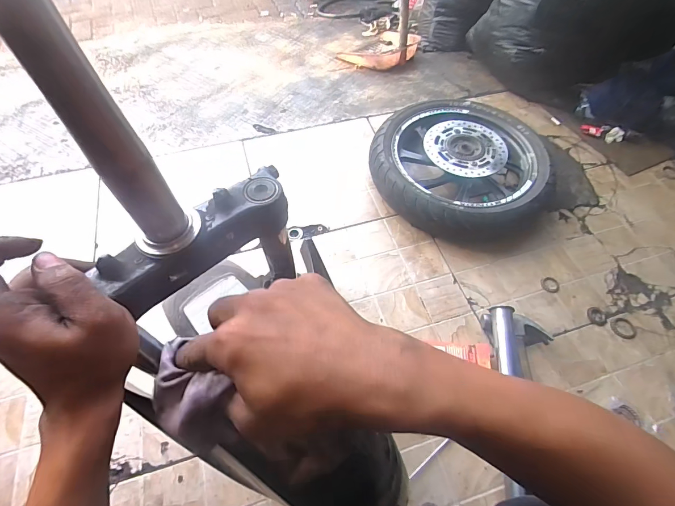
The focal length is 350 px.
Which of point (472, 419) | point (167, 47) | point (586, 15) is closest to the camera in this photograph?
point (472, 419)

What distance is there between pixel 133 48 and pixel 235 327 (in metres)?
1.990

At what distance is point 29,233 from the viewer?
87.2 cm

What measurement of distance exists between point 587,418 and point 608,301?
755mm

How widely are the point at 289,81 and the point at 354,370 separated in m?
1.346

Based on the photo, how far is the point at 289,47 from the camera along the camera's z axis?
1.538 m

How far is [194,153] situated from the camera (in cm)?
104.3

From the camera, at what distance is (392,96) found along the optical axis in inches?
48.22

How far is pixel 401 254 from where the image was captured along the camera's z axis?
87.0cm

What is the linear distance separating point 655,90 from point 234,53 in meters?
1.537

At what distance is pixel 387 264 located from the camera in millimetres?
846

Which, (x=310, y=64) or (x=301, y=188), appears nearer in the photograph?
(x=301, y=188)

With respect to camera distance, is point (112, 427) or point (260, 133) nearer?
point (112, 427)

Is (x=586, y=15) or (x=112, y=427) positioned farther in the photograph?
(x=586, y=15)

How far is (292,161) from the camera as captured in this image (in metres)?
1.030

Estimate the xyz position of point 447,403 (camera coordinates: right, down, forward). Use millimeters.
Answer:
(60, 82, 190)

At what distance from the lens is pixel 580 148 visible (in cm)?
107.7

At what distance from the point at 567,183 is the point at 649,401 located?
59.1cm

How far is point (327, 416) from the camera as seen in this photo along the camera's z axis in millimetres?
182

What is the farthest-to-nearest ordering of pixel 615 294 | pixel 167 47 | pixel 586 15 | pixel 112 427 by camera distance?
pixel 167 47 → pixel 586 15 → pixel 615 294 → pixel 112 427

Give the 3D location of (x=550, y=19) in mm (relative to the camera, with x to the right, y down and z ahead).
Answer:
(639, -701, 1041)

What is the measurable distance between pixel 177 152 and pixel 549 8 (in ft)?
3.911

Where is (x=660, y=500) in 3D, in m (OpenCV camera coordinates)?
(0.184, 0.141, 0.198)
